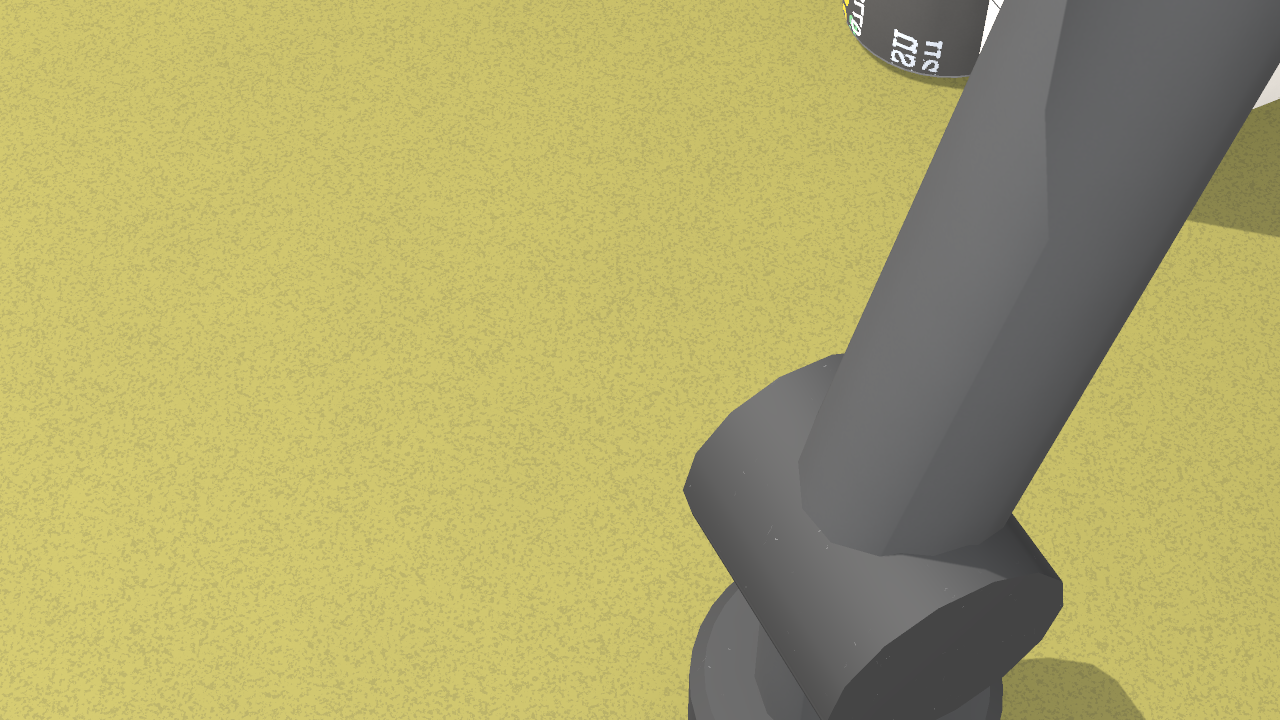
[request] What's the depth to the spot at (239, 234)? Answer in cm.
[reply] 66.7 cm
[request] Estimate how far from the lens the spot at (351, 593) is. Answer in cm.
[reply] 58.5 cm
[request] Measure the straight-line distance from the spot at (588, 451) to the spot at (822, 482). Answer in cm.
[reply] 18.3 cm
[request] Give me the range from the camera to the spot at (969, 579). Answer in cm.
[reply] 43.3 cm
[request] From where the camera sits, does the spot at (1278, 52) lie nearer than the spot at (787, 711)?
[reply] Yes
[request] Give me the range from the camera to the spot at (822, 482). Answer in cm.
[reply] 44.1 cm
